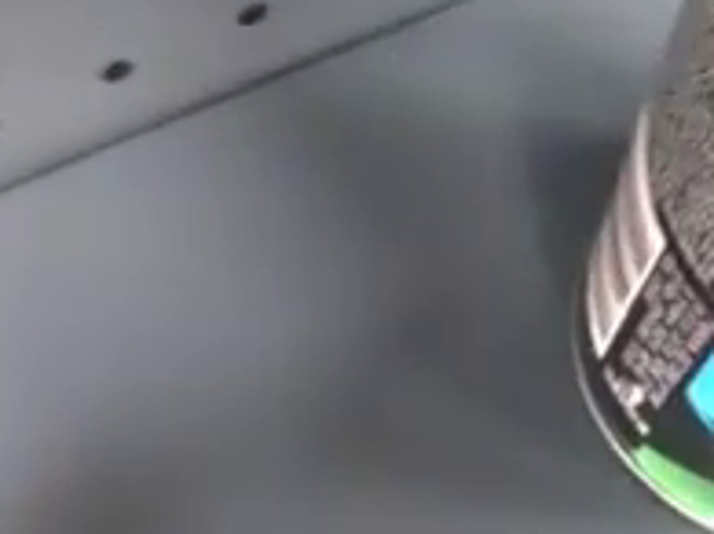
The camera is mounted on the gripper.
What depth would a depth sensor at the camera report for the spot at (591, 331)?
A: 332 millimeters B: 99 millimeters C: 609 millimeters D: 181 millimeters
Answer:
D
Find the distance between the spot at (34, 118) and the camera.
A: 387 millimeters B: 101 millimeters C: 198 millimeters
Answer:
C
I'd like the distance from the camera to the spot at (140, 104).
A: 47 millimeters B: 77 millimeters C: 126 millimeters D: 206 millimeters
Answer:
D
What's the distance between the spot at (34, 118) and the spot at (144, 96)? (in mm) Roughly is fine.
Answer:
19 millimeters
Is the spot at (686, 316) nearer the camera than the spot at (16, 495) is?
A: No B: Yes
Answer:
B
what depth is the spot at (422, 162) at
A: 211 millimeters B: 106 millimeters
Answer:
A
